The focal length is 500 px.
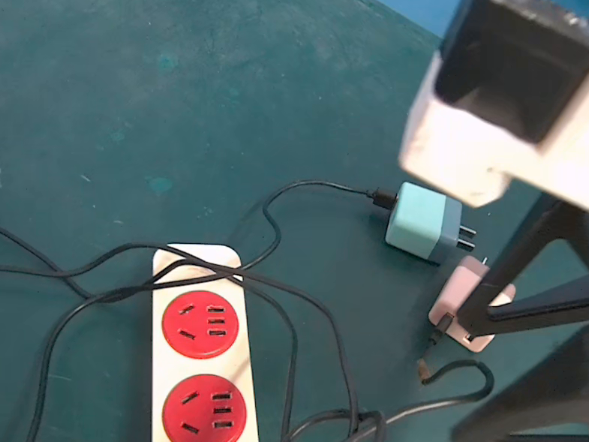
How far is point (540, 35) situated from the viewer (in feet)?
0.332

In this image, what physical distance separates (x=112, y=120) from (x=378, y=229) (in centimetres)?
18.5

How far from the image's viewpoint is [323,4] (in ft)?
1.586

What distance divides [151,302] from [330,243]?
11.4 centimetres

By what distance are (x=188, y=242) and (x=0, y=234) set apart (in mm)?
95

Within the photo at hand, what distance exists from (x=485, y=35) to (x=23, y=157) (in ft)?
0.949

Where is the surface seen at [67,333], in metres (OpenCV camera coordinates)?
(-0.111, 0.054, 0.262)

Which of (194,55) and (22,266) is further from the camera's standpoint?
(194,55)

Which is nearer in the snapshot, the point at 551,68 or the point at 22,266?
the point at 551,68

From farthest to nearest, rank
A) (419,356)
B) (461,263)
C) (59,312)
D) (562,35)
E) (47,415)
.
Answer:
(461,263) > (419,356) > (59,312) > (47,415) > (562,35)

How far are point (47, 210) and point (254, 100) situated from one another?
0.159m

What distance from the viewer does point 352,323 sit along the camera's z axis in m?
0.296

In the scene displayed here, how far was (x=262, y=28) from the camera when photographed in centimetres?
44.1

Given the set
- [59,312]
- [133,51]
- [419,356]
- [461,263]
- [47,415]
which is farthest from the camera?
[133,51]

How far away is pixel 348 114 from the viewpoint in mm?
404

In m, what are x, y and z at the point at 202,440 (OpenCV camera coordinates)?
(-0.039, 0.090, 0.216)

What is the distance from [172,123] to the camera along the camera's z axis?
35.9cm

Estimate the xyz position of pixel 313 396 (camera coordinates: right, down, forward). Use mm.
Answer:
(11, 90, 264)

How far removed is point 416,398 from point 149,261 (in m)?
0.168

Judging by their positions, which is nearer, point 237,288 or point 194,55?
point 237,288

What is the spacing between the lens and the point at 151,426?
242 millimetres

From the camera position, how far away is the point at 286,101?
397 mm

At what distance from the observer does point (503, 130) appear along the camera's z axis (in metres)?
0.112
